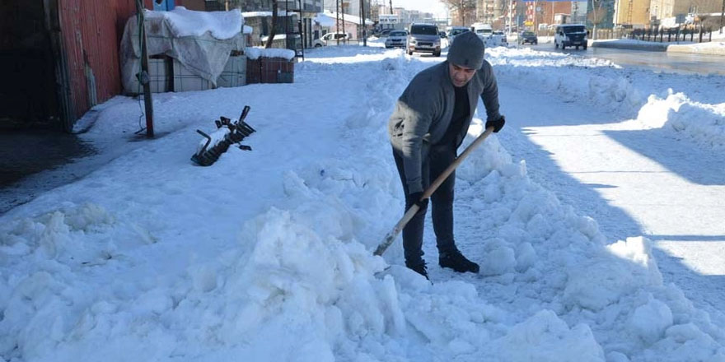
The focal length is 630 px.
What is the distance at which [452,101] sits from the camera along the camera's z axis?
394cm

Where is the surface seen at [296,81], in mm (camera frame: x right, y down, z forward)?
(-1854, -2775, 17500)

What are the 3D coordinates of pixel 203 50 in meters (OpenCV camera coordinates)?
(-3.71, -3.05, 14.63)

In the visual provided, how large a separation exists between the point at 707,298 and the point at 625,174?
333cm

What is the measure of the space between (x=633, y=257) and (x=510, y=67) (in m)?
17.7

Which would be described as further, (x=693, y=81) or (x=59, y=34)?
(x=693, y=81)

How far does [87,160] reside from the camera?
7.94 m

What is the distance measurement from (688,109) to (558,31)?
33939 mm

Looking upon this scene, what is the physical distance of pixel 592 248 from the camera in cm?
429

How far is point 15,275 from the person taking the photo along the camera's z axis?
3.94 meters

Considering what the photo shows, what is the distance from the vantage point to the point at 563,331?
3.01 m

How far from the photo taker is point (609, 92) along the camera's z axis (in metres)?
12.3

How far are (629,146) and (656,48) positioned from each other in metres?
32.5

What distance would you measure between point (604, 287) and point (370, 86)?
1261cm

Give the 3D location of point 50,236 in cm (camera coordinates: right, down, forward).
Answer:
(-221, 39, 443)

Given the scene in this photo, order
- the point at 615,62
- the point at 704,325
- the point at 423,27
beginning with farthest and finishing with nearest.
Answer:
the point at 423,27
the point at 615,62
the point at 704,325

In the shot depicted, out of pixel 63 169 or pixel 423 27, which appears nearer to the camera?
pixel 63 169

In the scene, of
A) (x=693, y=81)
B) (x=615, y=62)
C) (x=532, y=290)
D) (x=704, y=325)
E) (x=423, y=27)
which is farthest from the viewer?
(x=423, y=27)

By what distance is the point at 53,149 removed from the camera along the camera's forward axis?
858 centimetres

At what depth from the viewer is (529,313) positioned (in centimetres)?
371

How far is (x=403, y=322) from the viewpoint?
10.9ft

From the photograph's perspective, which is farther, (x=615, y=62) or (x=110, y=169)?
(x=615, y=62)

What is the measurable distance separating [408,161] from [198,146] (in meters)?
4.22
